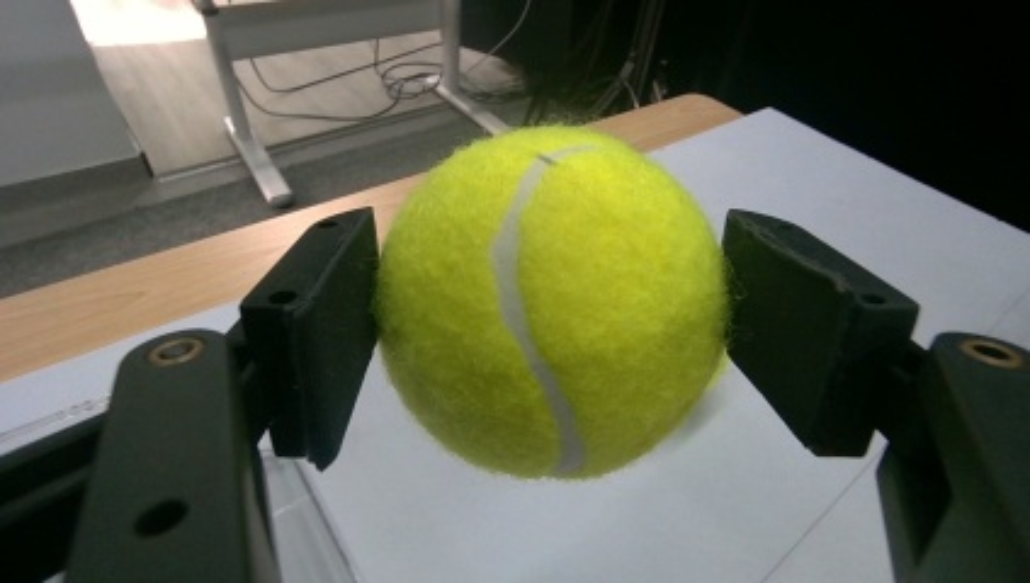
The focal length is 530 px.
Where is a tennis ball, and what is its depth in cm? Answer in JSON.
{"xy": [552, 285], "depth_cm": 8.5}
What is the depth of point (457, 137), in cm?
184.2
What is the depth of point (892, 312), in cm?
7.4
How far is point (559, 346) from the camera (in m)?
0.09
